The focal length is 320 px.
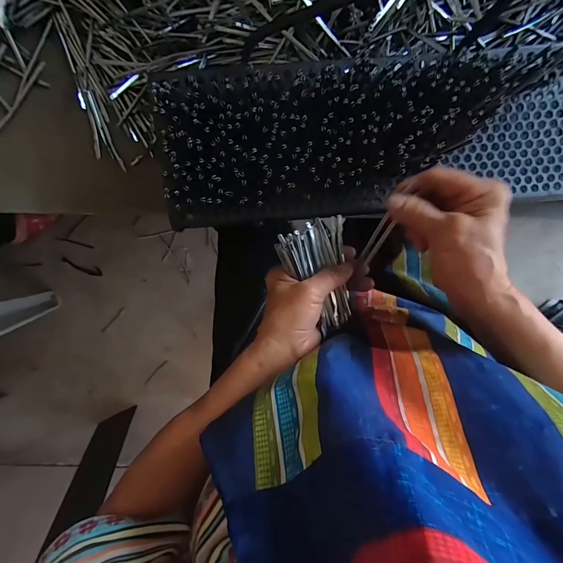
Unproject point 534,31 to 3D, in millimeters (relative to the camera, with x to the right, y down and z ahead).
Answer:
(283, -280, 356)

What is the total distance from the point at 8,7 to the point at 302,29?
1.055 ft

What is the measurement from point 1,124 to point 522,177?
0.59 m

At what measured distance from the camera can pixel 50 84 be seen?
1.233 feet

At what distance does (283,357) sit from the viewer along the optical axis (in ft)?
0.92

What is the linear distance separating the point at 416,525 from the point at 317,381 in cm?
10.2

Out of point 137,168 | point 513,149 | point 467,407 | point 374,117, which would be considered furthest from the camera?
point 137,168

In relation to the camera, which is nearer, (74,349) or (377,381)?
(377,381)

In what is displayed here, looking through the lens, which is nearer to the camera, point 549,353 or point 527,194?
point 549,353

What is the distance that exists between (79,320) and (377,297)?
0.94 metres

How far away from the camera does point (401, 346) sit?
0.29m

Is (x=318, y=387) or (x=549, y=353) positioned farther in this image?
(x=549, y=353)

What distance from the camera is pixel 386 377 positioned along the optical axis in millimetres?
250

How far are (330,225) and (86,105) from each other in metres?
0.33

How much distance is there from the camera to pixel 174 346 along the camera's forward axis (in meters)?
1.02

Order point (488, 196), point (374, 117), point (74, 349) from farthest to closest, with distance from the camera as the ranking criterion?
point (74, 349) > point (374, 117) > point (488, 196)

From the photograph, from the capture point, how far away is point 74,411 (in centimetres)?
108.4

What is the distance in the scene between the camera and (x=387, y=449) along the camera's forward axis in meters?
0.16

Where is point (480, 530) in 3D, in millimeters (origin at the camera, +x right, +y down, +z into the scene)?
(86, 107, 137)

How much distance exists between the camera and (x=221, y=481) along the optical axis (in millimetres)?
197

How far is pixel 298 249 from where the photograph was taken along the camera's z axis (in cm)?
29.9

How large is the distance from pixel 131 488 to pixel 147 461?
2.3 centimetres

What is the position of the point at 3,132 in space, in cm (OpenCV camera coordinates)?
(-33.4, -17.9, 38.2)
